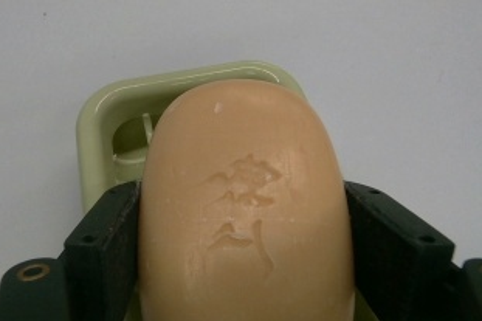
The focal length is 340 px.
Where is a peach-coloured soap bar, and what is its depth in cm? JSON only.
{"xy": [247, 286], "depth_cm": 7.2}
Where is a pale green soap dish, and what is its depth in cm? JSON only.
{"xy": [123, 109], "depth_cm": 12.6}
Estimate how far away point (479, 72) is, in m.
0.176
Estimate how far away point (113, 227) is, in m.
0.074
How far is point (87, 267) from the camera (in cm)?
6.7
